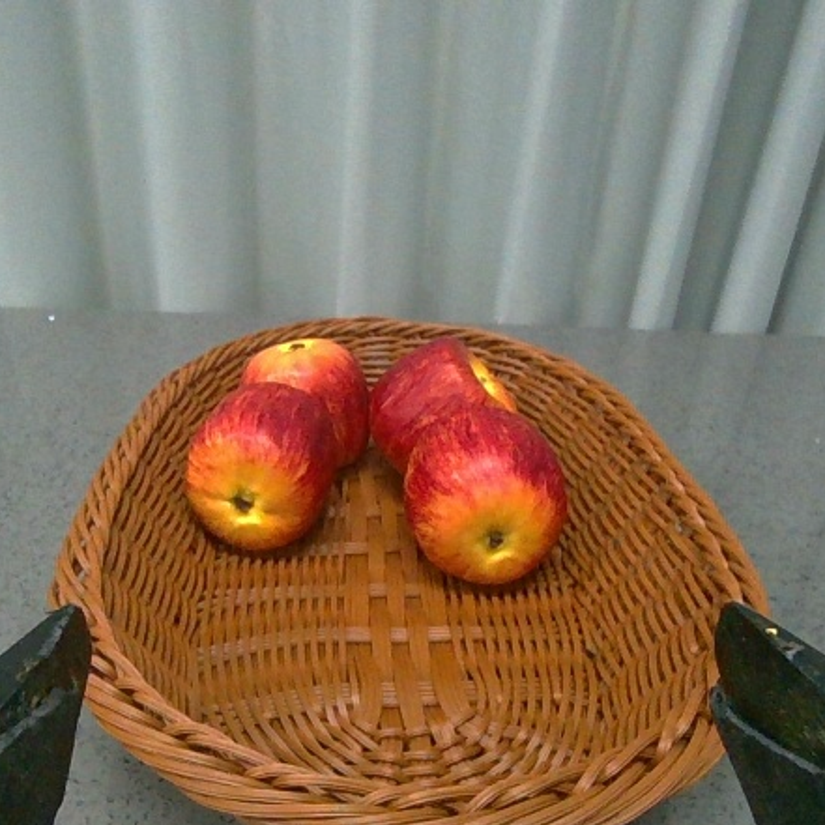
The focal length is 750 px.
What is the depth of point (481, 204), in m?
0.623
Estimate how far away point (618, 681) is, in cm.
25.9
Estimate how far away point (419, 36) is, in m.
0.557
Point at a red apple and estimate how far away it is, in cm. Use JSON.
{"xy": [262, 449], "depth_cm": 30.1}
